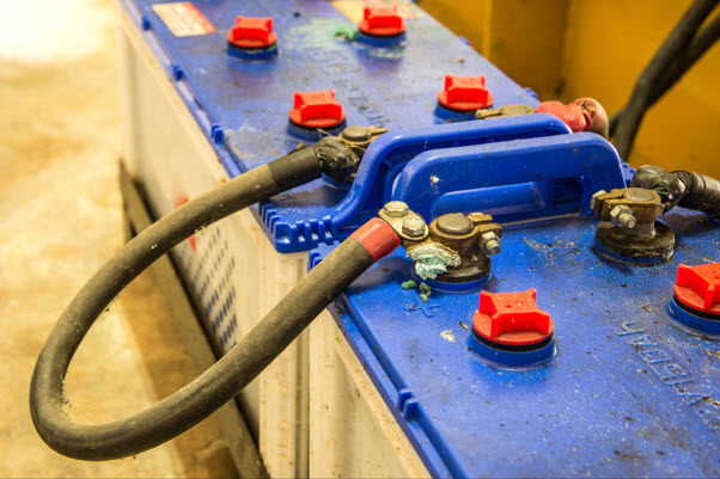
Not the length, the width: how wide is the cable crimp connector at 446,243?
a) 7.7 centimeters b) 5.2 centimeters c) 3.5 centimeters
c) 3.5 centimeters
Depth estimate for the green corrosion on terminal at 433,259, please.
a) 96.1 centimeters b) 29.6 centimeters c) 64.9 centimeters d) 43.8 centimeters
c) 64.9 centimeters
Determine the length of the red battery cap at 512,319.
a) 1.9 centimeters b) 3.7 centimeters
b) 3.7 centimeters
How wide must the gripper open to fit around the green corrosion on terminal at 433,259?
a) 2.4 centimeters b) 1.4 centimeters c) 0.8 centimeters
a) 2.4 centimeters
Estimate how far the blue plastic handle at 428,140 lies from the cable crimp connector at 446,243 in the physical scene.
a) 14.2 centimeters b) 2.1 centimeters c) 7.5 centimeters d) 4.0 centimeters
c) 7.5 centimeters
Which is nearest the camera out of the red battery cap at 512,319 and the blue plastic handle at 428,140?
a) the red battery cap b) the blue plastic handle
a) the red battery cap
